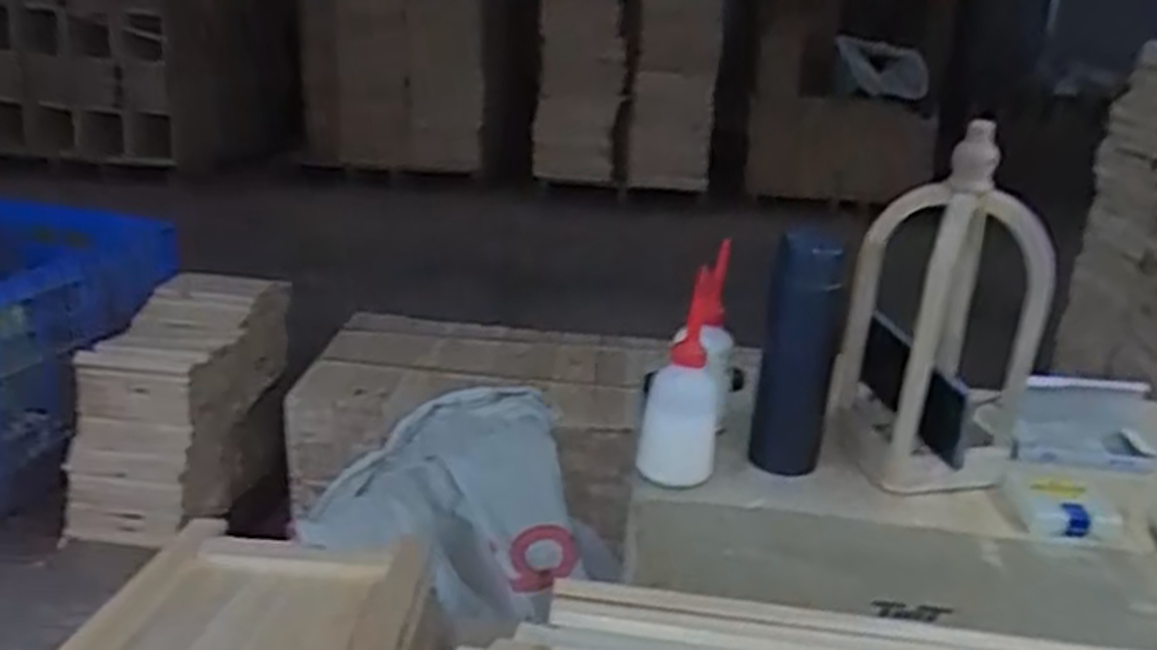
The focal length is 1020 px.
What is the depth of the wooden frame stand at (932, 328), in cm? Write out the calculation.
Endpoints: (984, 117), (903, 494)
Real span ≈ 33.6 cm
Span in pixels = √((984 − 903)² + (494 − 117)²) = 386 px
Depth = focal length × real span ÷ span in pixels = 1020 × 33.6 ÷ 386 = 88.8 cm
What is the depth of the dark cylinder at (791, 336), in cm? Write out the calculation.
Endpoints: (816, 228), (782, 476)
Real span ≈ 22.5 cm
Span in pixels = √((816 − 782)² + (476 − 228)²) = 250 px
Depth = focal length × real span ÷ span in pixels = 1020 × 22.5 ÷ 250 = 91.8 cm
